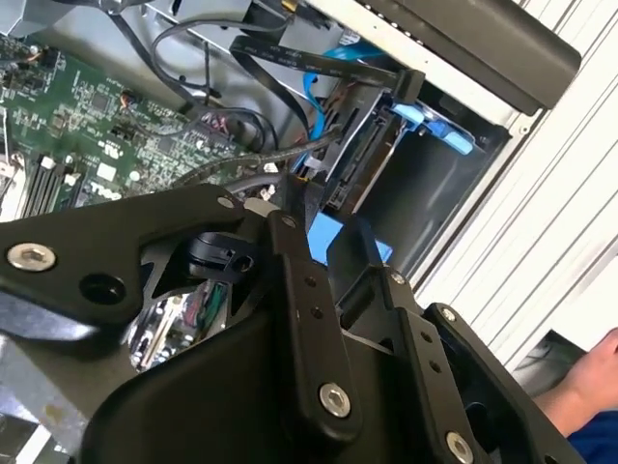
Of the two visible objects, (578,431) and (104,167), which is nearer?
(104,167)

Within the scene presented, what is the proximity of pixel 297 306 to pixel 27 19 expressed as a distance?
256 mm

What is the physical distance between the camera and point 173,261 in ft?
0.340

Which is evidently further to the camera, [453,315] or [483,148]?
[483,148]

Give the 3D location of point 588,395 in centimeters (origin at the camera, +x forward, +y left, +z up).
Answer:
(59.5, -44.2, -26.0)

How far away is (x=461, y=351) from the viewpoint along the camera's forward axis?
10.5cm

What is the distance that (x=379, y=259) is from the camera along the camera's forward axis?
140 millimetres

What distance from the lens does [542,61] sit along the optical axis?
177 mm

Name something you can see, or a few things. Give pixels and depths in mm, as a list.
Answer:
- connector [220,256]: 109 mm

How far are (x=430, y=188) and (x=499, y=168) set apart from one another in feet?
0.186

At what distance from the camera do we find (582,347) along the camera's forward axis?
628 millimetres

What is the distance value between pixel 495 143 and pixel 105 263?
19.4cm

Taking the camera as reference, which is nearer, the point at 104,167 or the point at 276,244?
the point at 276,244

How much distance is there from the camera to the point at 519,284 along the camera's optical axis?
42.4 centimetres

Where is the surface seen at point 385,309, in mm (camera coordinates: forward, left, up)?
(110, -23, -23)

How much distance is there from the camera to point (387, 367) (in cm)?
8.8

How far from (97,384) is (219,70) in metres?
0.301

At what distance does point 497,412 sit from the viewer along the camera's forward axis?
8.9cm
